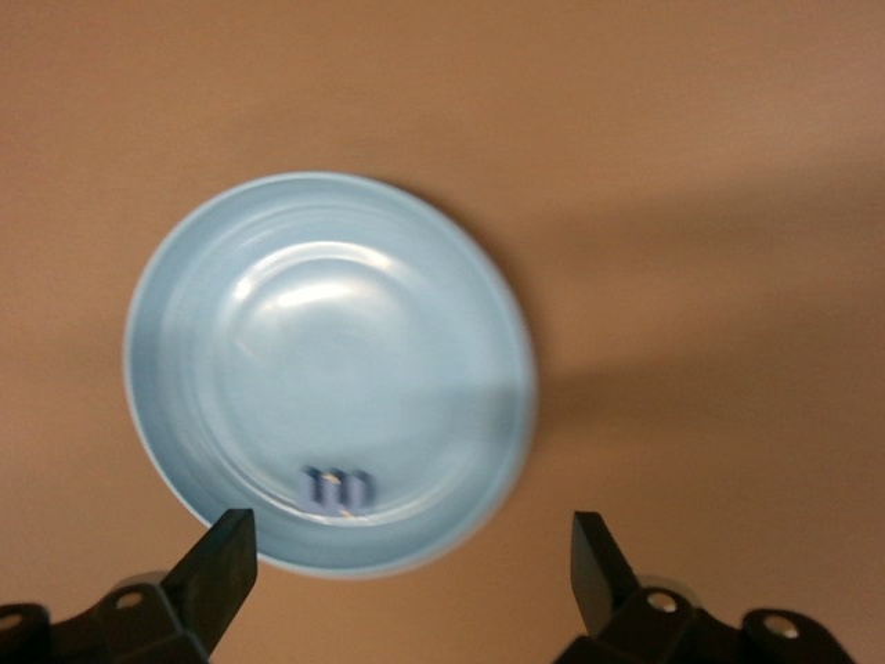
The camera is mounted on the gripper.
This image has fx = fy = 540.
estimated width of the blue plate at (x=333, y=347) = 7.9 in
